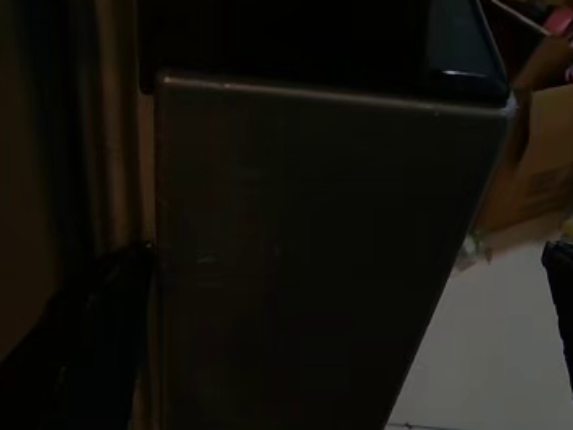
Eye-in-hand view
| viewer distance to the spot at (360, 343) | 5 in |
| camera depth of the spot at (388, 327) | 5 in |
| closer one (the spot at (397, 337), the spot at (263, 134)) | the spot at (263, 134) |
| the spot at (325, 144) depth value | 3 in |
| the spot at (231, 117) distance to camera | 3 in |
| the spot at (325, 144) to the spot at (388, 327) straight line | 2 in |
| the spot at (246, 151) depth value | 3 in |
